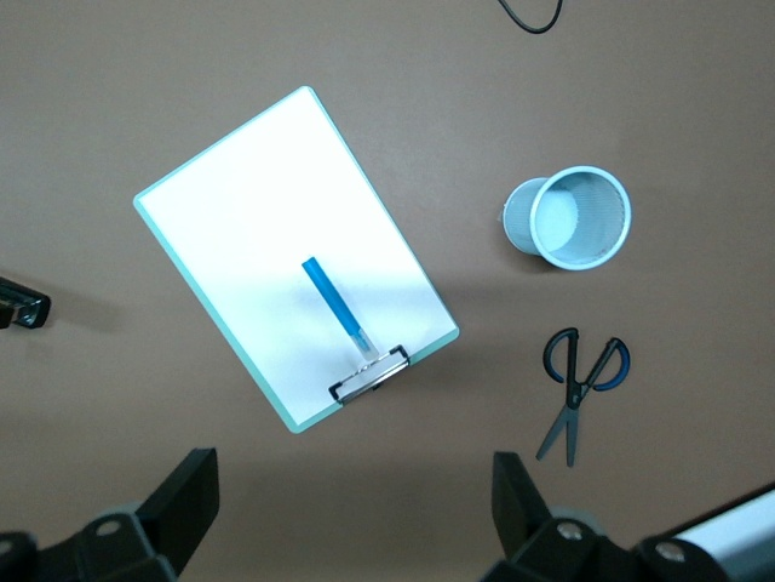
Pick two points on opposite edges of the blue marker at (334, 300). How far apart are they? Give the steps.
Physical size ≈ 12.9 cm
Opposite edges: (308, 261), (374, 359)
Size in the image = √((374 − 308)² + (359 − 261)²) = 118 px
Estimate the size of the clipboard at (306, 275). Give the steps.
Physical size ≈ 30.9 cm
Opposite edges: (218, 140), (378, 385)
Size in the image = √((378 − 218)² + (385 − 140)²) = 293 px
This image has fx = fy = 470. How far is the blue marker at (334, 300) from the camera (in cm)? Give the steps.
Depth = focal length × physical size / size in the image = 470 × 12.9 / 118 = 51.4 cm
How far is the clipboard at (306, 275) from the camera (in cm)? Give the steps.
Depth = focal length × physical size / size in the image = 470 × 30.9 / 293 = 49.6 cm
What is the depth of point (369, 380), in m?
0.519
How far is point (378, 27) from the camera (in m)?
0.474
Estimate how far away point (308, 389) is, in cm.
52.1
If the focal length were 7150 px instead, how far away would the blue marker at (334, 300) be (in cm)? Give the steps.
Depth = focal length × physical size / size in the image = 7150 × 12.9 / 118 = 781.7 cm
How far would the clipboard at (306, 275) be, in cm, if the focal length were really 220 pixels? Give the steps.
Depth = focal length × physical size / size in the image = 220 × 30.9 / 293 = 23.2 cm
